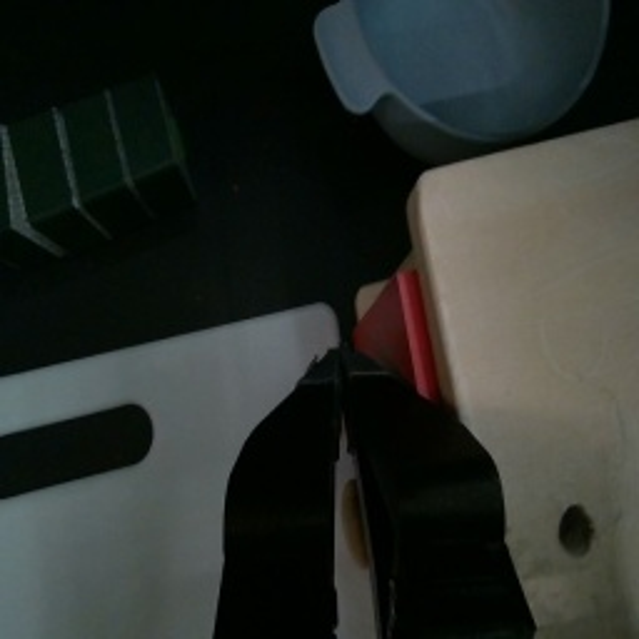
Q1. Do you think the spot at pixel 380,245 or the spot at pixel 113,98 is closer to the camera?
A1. Of the spot at pixel 380,245 and the spot at pixel 113,98, the one in front from the camera's view is the spot at pixel 113,98.

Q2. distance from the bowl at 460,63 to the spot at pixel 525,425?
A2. Straight-line distance, the bowl at 460,63 to the spot at pixel 525,425: 20.1 centimetres.

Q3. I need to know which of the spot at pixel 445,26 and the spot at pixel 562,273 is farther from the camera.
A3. Checking the spot at pixel 445,26 against the spot at pixel 562,273, the farther from the camera turns out to be the spot at pixel 445,26.

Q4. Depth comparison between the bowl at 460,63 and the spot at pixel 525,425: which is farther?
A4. Out of the bowl at 460,63 and the spot at pixel 525,425, the one further from the camera is the bowl at 460,63.

